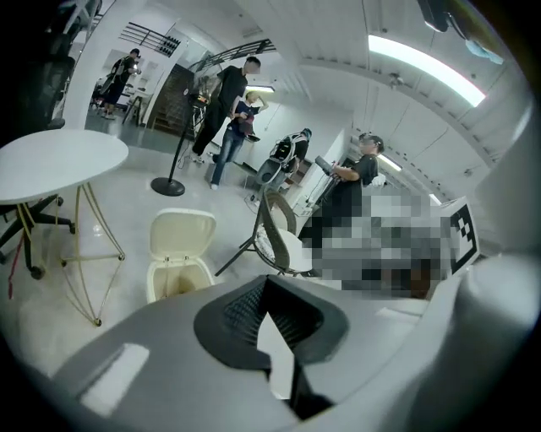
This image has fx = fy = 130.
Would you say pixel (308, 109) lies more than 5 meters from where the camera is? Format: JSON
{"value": false}
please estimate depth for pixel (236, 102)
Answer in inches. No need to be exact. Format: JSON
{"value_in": 59}
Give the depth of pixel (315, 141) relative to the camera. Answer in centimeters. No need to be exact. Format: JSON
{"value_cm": 265}
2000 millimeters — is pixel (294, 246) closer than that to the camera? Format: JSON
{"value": true}
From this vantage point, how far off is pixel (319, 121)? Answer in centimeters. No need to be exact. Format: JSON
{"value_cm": 254}
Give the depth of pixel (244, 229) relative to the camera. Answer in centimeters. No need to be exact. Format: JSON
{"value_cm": 145}
